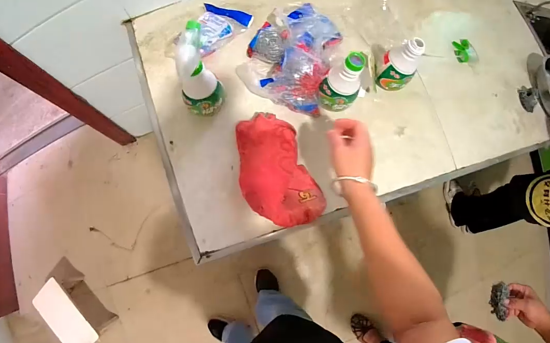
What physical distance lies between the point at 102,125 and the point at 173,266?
67.3 centimetres

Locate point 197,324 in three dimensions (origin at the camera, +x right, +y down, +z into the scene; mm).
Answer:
(-334, 653, 1236)

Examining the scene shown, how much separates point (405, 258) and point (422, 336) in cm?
9.8

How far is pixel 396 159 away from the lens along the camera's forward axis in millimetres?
642

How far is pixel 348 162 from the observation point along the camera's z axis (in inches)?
16.80

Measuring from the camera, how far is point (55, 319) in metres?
0.951

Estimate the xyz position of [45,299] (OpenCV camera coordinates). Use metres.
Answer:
(-0.922, 0.463, 0.960)

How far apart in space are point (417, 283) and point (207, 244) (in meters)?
0.390

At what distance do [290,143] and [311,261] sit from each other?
3.003ft

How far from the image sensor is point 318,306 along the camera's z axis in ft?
4.408

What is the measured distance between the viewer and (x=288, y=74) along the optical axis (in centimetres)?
58.8

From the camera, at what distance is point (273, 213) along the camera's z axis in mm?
582

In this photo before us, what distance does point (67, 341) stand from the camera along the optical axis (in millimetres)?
943

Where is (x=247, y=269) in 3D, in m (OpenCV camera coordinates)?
(-0.115, 0.416, 1.315)

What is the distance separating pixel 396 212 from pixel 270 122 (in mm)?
979

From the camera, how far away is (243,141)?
613 mm

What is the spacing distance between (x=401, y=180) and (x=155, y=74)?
0.561m

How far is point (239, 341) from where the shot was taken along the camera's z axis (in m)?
0.994
